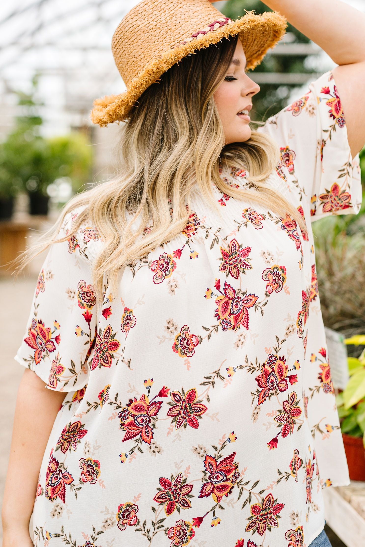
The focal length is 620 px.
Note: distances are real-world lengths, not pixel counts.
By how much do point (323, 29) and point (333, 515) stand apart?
1.24 m

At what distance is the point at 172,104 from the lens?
113cm

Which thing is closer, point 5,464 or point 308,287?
point 308,287

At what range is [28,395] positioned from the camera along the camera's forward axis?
1078mm

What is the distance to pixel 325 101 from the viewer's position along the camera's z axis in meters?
1.20

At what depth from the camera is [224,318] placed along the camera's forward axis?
0.99 metres

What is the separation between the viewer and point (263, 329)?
1.00 m

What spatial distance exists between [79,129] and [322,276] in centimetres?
1108

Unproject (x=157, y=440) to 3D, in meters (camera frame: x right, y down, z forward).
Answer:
(-0.04, 0.26, 0.98)

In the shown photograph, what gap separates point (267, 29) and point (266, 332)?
2.03 feet

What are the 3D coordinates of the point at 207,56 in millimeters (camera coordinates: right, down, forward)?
(46, -389, 1113)

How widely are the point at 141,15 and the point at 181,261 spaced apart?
1.60 feet

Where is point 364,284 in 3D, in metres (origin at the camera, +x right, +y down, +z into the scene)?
(0.62, 0.04, 2.12)

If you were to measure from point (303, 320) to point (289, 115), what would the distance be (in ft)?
1.40

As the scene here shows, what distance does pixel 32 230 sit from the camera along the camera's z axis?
1203mm

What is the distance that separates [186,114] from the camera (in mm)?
1118

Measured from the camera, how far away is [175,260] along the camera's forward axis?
1004 mm

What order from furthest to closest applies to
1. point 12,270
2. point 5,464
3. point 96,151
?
1. point 96,151
2. point 12,270
3. point 5,464

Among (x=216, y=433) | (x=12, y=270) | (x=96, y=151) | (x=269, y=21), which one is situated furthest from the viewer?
(x=96, y=151)

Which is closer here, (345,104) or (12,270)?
(345,104)

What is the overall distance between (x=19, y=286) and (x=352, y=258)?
5497 mm

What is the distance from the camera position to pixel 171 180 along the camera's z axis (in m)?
1.11
